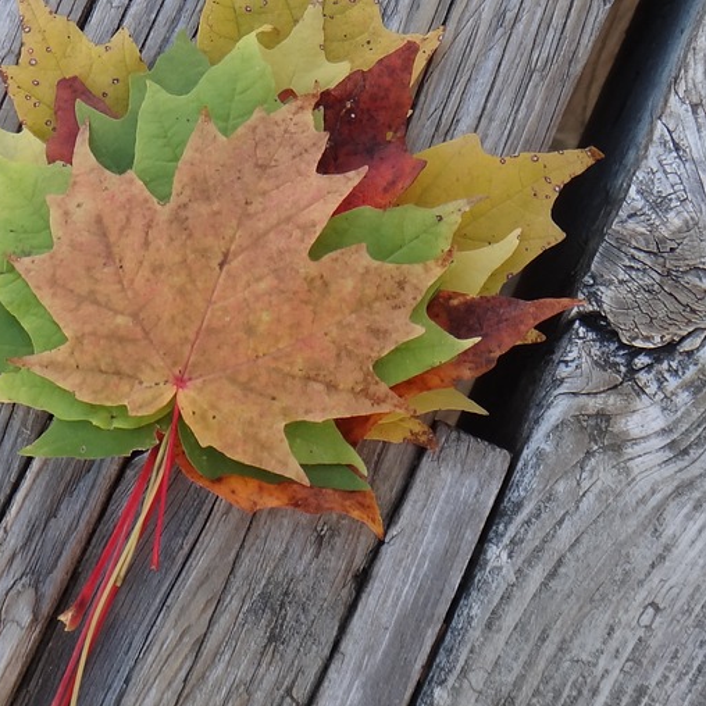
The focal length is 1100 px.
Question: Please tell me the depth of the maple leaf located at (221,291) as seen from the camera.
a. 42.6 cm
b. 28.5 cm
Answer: b

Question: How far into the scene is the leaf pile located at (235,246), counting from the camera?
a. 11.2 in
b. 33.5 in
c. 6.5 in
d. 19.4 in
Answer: a

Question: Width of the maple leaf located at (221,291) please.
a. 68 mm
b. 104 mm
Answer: b

